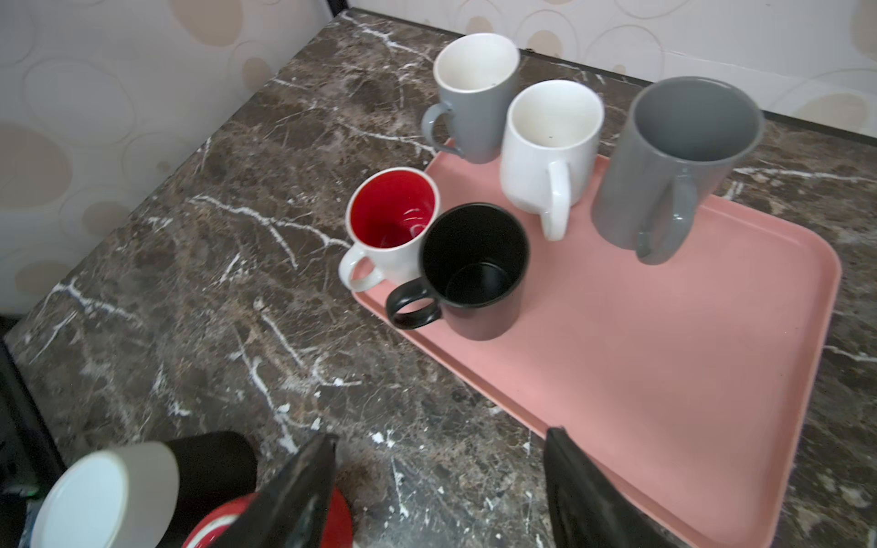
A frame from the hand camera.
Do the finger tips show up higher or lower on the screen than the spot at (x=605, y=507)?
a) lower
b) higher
b
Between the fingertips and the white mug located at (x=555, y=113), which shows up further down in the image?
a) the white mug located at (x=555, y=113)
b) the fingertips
b
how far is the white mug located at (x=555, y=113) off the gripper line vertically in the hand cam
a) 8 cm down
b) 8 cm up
b
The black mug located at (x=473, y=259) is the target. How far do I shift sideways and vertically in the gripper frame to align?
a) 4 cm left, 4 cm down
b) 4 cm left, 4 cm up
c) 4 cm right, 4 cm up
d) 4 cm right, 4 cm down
d
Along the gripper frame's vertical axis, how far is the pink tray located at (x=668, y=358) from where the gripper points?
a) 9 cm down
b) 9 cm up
a
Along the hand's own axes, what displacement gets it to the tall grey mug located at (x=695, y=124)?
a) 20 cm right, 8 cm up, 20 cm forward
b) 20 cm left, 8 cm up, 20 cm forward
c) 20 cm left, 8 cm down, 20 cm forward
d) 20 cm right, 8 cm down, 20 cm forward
a
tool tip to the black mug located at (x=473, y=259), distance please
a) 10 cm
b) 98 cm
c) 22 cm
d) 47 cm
c
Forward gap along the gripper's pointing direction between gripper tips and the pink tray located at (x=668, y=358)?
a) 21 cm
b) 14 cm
b
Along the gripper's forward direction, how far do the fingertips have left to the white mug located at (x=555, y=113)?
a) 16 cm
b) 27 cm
b
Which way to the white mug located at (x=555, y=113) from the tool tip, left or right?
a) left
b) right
b
